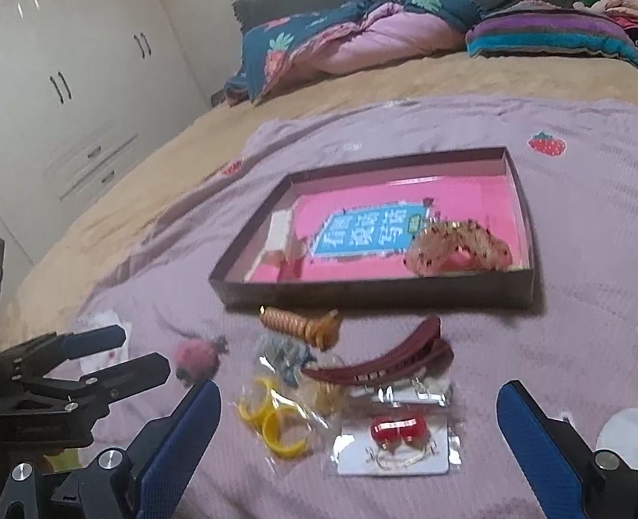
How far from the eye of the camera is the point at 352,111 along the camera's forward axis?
0.737 m

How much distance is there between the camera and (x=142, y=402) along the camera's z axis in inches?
12.47

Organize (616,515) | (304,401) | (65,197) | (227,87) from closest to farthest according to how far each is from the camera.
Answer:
(616,515) → (304,401) → (227,87) → (65,197)

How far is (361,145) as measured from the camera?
589 millimetres

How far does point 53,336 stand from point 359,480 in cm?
24.9

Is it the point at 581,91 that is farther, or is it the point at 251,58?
the point at 251,58

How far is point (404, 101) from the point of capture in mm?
697

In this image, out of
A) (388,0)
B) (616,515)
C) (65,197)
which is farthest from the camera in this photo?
(65,197)

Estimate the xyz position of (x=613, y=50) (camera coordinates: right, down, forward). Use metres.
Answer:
(0.917, -0.718, 0.723)

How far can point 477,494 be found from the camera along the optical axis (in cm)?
15.9

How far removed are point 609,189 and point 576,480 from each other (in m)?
0.392

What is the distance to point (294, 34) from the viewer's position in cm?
124.6

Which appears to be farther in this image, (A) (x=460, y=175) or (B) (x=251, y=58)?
(B) (x=251, y=58)

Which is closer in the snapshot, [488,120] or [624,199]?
[624,199]

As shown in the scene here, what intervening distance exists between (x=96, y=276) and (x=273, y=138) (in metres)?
0.474

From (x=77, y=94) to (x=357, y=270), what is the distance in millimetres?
2505

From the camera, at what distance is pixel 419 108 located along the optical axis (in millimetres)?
657

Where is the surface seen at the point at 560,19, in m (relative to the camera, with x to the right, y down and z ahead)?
(0.759, -0.825, 0.789)

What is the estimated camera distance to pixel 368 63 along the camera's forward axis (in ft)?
4.081

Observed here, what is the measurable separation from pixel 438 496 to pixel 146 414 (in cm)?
27.3

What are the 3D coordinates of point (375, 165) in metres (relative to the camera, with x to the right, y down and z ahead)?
(0.074, -0.126, 0.465)

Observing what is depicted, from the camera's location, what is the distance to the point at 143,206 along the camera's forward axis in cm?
87.7

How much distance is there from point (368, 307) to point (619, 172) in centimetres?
35.9
